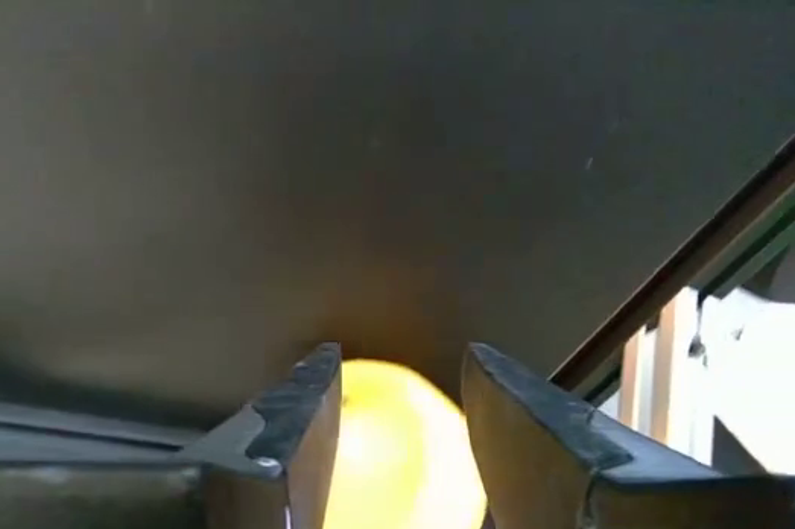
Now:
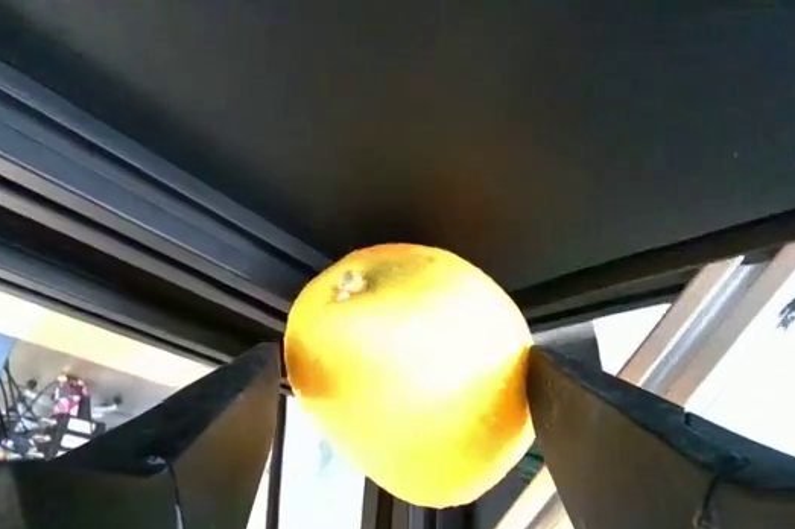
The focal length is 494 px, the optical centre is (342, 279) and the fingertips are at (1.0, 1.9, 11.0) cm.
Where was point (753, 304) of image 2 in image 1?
[667, 351]
